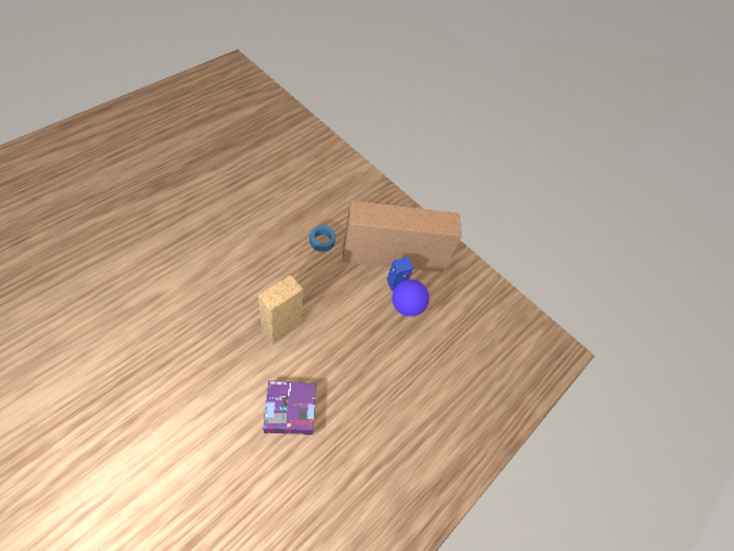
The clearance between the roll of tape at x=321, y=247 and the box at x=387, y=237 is 1.7 centimeters.
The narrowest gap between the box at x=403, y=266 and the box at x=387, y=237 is 1.9 centimeters.
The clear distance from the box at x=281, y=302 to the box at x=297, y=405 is 7.2 centimeters.
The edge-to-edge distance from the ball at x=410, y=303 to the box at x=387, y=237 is 4.9 centimeters.
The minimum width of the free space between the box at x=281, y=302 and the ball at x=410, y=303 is 16.3 centimeters.
